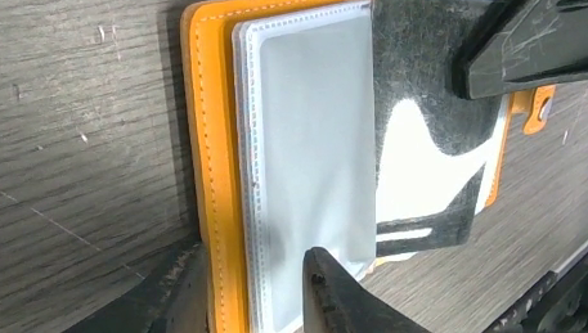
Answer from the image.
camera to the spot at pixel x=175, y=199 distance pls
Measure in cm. 14.0
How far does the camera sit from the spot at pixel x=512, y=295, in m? 0.334
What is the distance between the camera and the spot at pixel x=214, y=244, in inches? 5.8
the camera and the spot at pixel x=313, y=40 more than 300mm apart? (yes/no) no
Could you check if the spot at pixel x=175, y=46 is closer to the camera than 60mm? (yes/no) no
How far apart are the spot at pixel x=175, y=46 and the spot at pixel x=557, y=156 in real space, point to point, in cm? 26.3
